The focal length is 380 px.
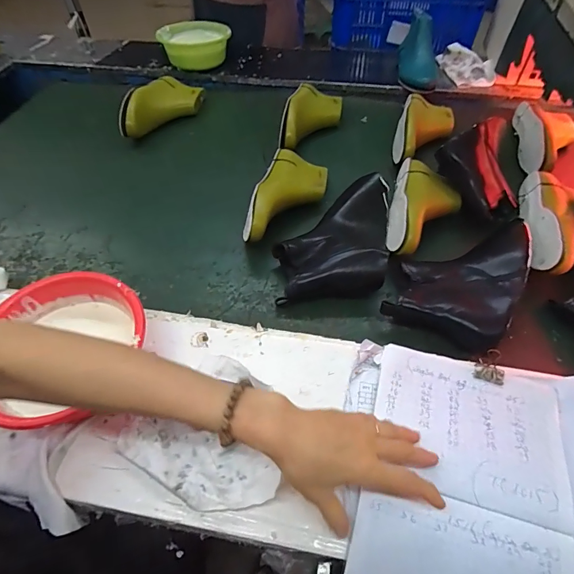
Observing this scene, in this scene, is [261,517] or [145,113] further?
[145,113]

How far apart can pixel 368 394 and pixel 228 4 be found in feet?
3.728

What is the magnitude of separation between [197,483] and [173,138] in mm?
770

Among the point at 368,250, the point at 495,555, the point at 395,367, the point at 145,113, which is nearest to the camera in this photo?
the point at 495,555

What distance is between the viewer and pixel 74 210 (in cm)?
76.5

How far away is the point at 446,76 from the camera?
1009 millimetres

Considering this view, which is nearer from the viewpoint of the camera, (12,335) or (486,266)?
(12,335)

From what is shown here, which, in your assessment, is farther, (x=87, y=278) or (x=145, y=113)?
(x=145, y=113)

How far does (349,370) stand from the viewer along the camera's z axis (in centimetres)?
48.1

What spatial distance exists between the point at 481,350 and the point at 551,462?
0.151 metres

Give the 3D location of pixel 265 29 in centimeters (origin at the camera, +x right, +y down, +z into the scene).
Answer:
(-6.2, -74.4, 109.7)

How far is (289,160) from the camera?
2.395 feet

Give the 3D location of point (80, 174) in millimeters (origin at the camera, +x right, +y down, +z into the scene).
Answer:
(-449, -245, 829)

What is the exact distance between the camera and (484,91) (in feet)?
3.176

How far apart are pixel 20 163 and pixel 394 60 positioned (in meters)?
0.993

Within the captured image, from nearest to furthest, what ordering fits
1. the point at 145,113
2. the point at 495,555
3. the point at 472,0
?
the point at 495,555 < the point at 145,113 < the point at 472,0

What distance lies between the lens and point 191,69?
1019 mm

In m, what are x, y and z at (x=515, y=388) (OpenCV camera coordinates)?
(0.276, 0.123, 0.460)

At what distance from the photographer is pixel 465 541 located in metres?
0.370

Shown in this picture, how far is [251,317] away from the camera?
572 millimetres

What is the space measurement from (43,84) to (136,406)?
3.936 feet

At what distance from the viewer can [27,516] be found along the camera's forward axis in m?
0.435

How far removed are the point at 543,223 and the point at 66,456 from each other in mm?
736
